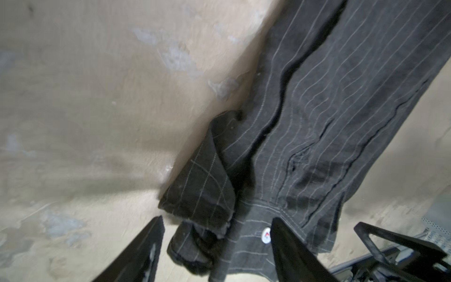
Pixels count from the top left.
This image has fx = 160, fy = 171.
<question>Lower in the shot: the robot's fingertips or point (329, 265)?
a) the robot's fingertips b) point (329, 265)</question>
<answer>b)</answer>
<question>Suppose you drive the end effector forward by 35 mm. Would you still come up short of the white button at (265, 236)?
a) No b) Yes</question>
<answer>a)</answer>
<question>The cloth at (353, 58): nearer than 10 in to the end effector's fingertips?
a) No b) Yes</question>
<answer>b)</answer>
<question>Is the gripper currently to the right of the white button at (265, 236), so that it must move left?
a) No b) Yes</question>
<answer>a)</answer>
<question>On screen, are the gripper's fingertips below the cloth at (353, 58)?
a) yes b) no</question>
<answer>a)</answer>
